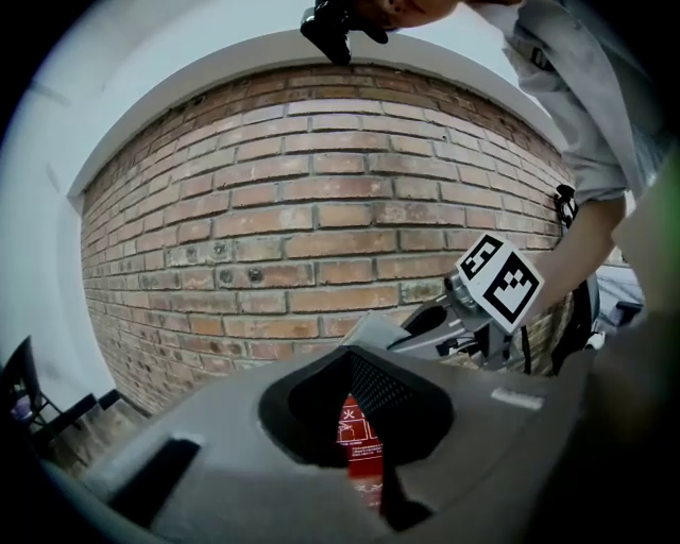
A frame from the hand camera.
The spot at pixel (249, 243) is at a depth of 317 millimeters.
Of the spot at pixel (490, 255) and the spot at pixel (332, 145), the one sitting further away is the spot at pixel (332, 145).
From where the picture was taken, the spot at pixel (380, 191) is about 320 millimeters away.
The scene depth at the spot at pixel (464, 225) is 336 millimeters.
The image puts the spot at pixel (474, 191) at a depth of 329 millimeters.
